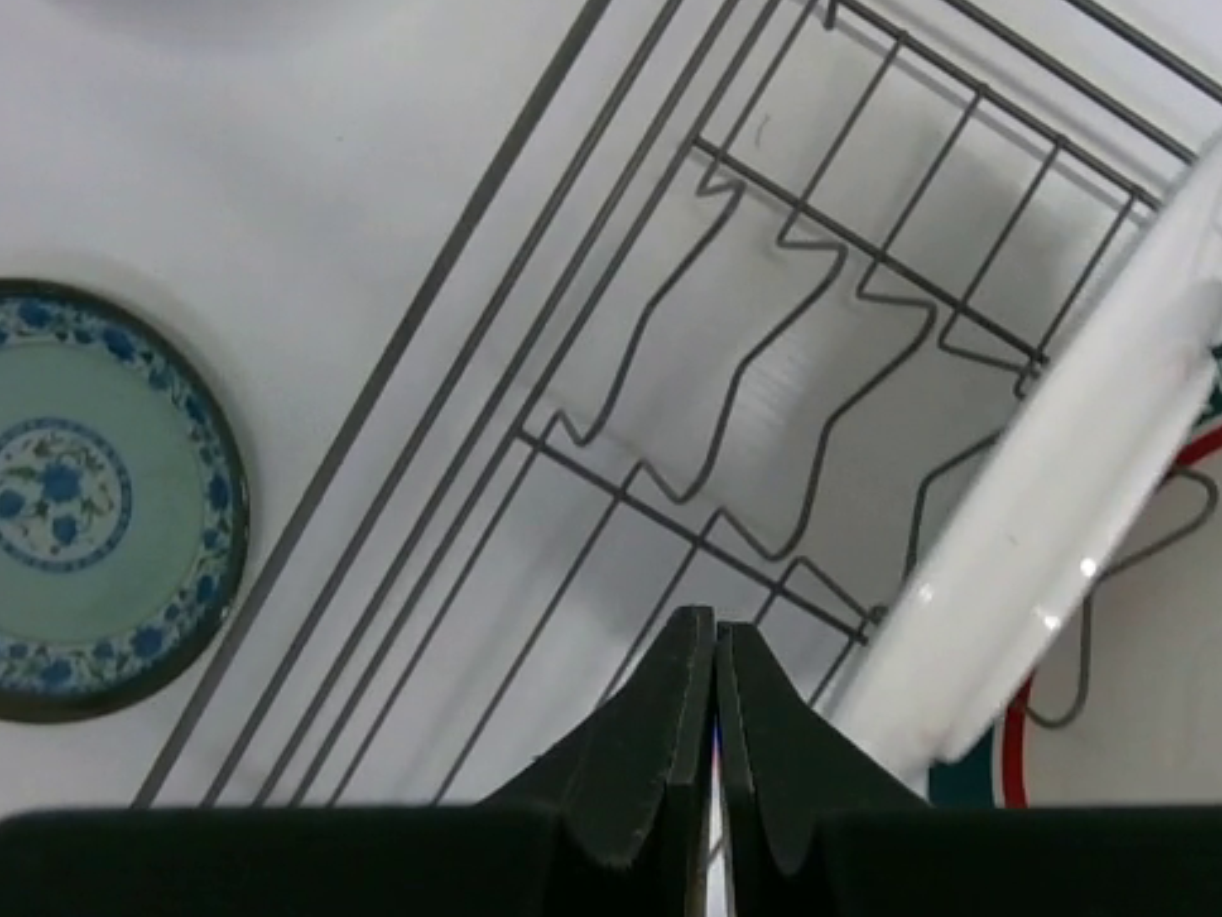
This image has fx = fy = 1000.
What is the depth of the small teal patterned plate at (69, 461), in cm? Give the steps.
True size ≈ 14.8 cm
Edges: (73, 289), (73, 718)
Apparent size = 718 - 289 = 429 px
Depth = focal length × true size / apparent size = 1000 × 14.8 / 429 = 34.5 cm
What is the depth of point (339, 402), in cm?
34.2
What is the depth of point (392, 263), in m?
0.337
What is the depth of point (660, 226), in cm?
33.7
